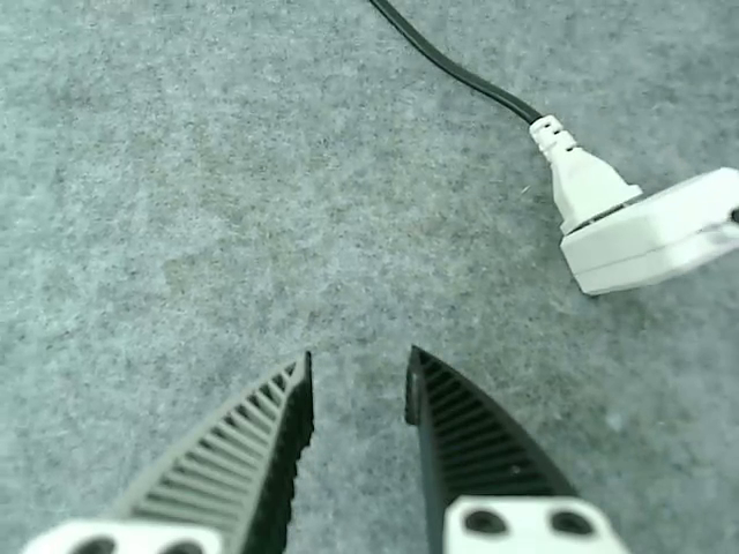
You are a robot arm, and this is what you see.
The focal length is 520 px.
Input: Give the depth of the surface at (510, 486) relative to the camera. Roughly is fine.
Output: 0.08 m
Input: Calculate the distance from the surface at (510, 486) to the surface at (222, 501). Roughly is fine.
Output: 0.04 m
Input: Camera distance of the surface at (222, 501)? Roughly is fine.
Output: 0.08 m
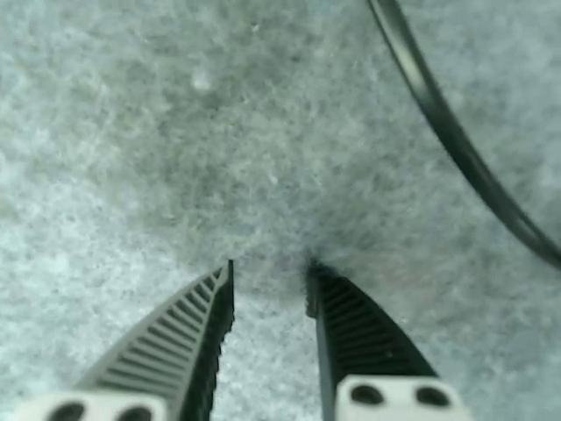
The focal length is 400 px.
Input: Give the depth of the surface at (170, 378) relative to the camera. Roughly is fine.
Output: 0.08 m
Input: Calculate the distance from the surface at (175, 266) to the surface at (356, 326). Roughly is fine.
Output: 0.07 m
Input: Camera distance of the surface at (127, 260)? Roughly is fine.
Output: 0.13 m
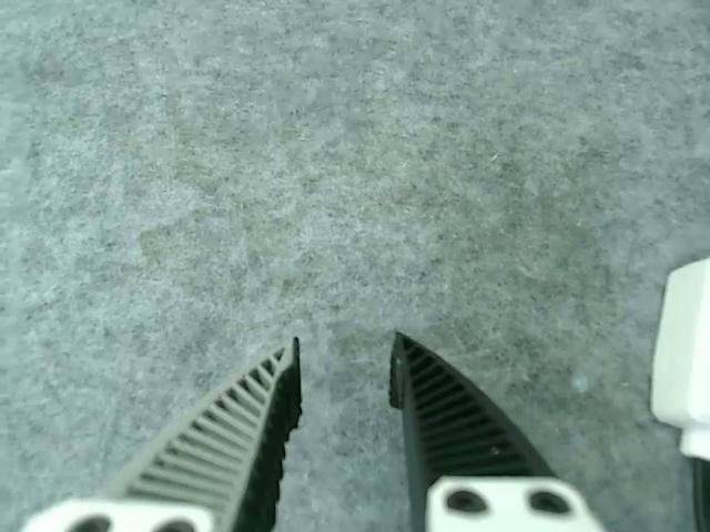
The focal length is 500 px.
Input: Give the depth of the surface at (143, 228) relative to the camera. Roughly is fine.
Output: 0.18 m
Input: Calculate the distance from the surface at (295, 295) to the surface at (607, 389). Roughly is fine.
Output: 0.11 m
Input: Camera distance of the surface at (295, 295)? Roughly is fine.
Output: 0.17 m
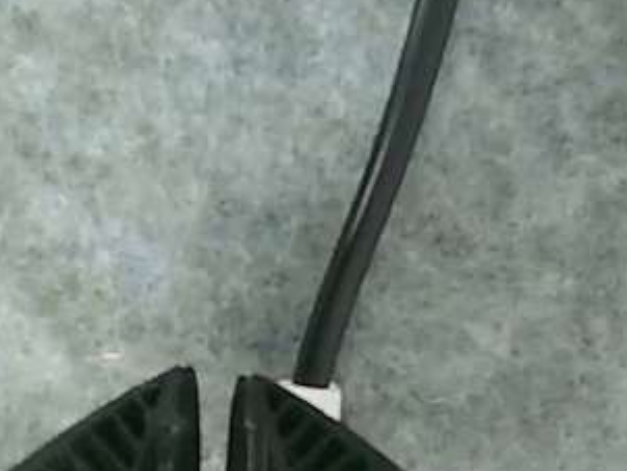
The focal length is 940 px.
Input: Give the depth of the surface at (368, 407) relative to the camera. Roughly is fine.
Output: 0.14 m
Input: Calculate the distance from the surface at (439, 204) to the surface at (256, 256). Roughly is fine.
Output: 0.03 m
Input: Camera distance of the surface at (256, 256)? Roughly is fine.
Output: 0.13 m
